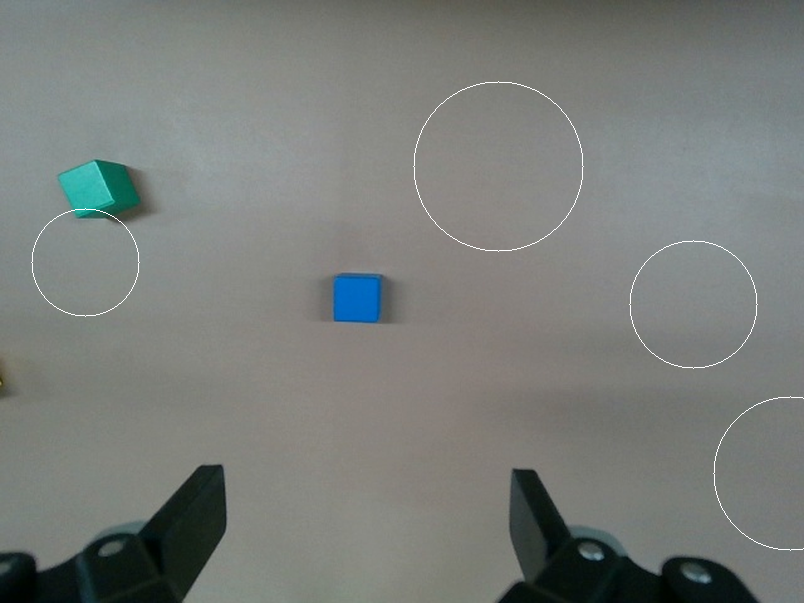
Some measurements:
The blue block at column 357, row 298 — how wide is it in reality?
0.052 m
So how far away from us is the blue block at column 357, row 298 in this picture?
0.530 m
